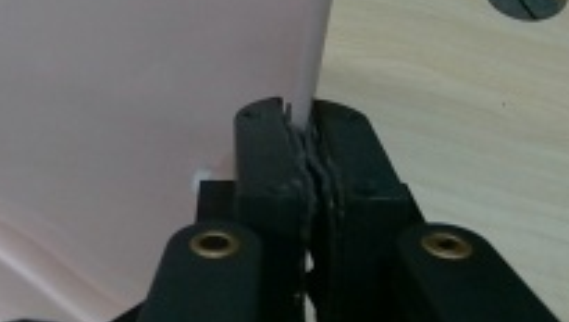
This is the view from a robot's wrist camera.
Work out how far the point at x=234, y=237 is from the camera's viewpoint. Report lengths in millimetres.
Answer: 74 mm.
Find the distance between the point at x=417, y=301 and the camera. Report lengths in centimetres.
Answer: 6.8 cm.
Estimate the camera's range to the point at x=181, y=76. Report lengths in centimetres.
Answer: 15.9 cm.
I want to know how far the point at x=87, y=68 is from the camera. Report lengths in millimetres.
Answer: 168 mm.
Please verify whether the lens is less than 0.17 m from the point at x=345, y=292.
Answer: Yep.
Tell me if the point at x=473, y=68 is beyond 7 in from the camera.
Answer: Yep.
